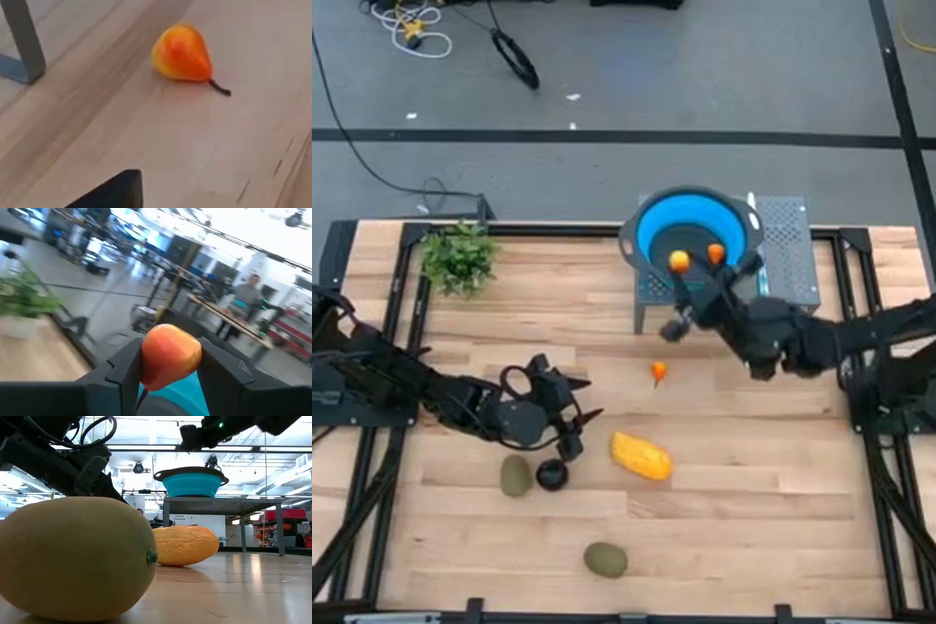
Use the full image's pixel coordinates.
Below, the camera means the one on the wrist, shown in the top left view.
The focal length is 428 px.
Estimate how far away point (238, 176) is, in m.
0.209
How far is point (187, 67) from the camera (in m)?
0.242
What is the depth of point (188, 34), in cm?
23.9
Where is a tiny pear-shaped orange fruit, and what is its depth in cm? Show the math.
Pixel: (182, 54)
Endpoints: (188, 82), (202, 34)
Span in pixels = √((202 − 188)² + (82 − 34)²) = 50 px
True span ≈ 2.8 cm
Distance from the camera = focal length × true span ÷ span in pixels = 428 × 2.8 ÷ 50 = 24.0 cm
